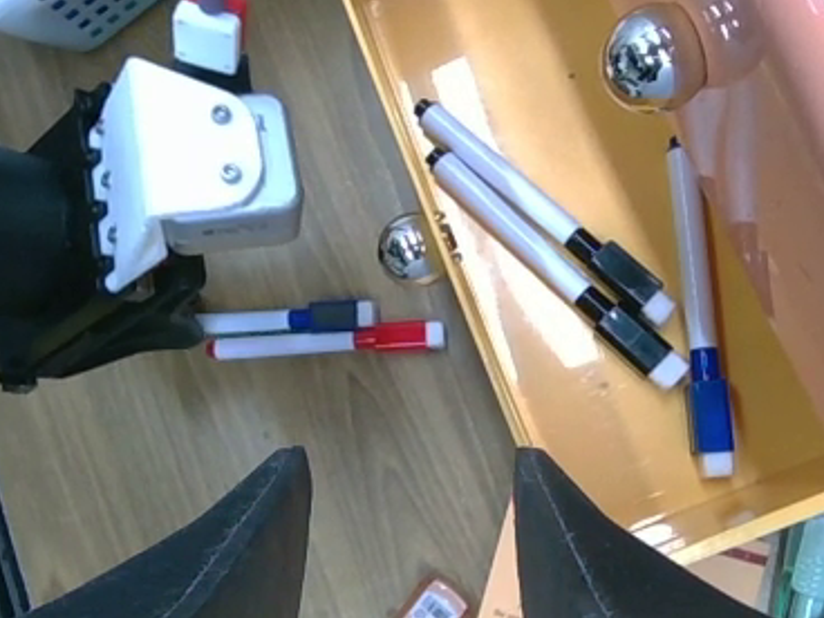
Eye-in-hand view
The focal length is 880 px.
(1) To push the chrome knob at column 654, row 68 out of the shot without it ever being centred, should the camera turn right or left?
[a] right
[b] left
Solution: b
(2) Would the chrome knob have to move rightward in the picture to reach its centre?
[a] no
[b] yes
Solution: a
